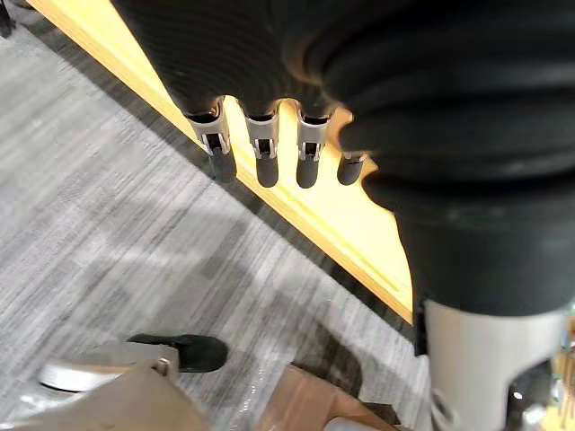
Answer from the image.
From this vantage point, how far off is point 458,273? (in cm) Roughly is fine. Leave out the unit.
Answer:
6
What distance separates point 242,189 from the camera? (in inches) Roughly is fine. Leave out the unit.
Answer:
26
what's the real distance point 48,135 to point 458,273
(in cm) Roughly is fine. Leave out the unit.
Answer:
69
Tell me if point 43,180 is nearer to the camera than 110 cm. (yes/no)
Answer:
yes
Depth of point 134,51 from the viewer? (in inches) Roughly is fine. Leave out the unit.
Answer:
16
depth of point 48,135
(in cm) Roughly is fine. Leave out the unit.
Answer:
51
